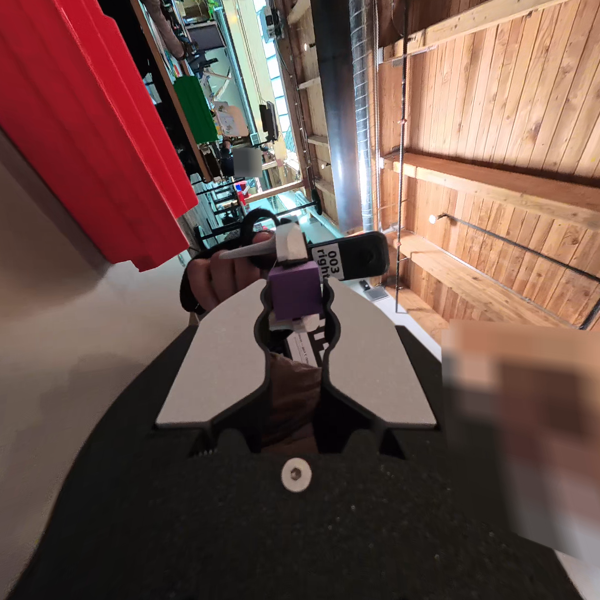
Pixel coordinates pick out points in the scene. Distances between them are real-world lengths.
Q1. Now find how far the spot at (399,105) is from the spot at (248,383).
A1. 4.685 m or so.

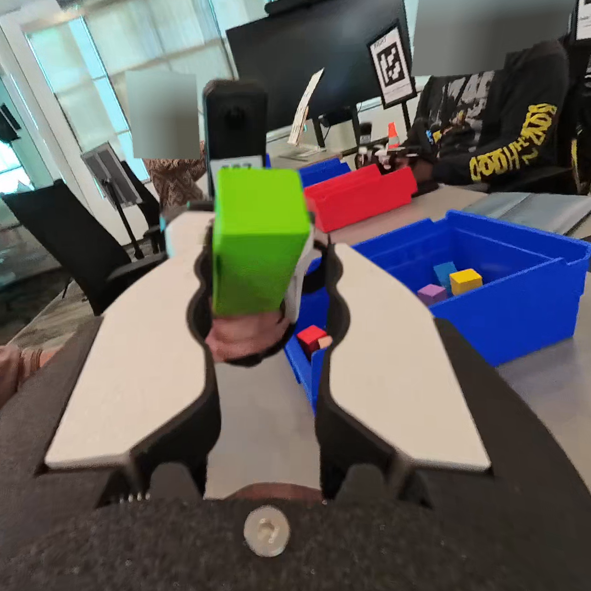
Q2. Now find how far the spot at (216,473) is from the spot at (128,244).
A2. 4.189 m or so.

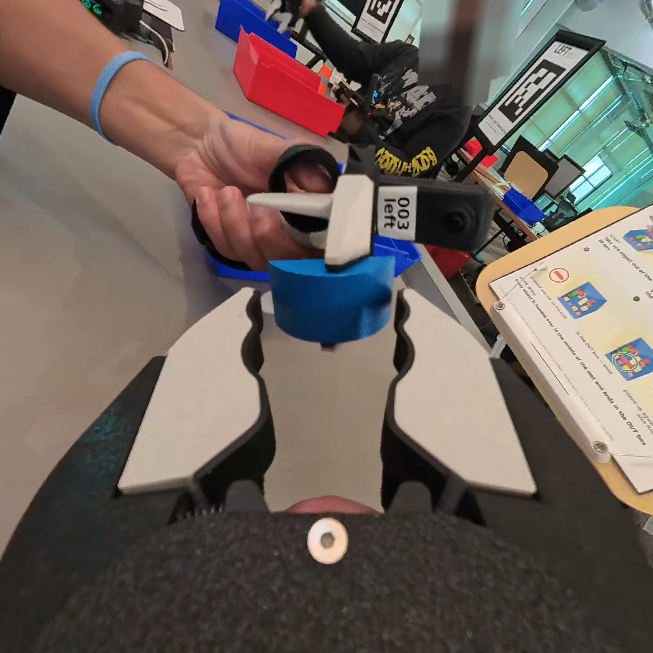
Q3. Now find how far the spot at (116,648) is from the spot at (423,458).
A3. 0.053 m or so.

